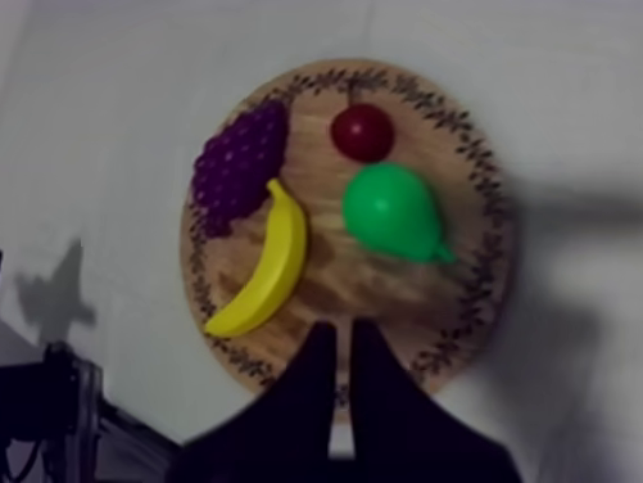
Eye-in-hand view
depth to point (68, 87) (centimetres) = 61.9
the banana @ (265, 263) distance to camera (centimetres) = 40.3
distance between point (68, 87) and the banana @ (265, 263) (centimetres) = 44.9
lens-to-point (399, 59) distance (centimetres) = 40.1
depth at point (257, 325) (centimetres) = 41.6
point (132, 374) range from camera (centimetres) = 51.3
